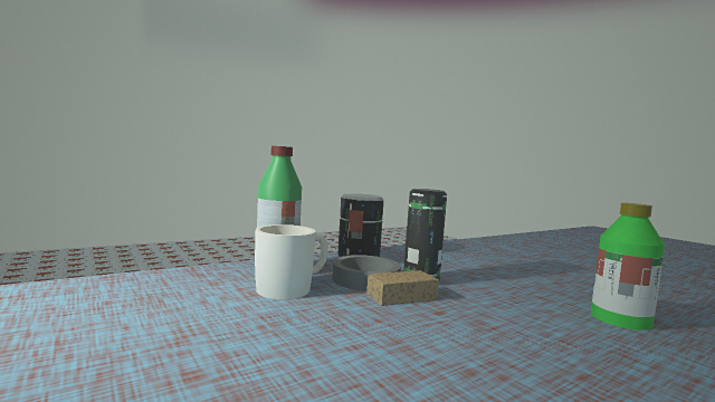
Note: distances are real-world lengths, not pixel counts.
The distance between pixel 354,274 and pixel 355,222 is 142 mm.
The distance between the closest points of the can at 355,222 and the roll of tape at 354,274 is 40 mm.
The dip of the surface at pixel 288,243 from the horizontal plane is 90°.
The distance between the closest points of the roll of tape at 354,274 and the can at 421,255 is 7 mm.
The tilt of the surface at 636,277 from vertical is 0°.
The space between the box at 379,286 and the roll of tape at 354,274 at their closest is 8 mm.
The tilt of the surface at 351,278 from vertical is 0°.
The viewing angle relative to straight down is 84°.
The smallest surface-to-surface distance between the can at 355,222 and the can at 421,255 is 83 mm.
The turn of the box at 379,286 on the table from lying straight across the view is 24°.
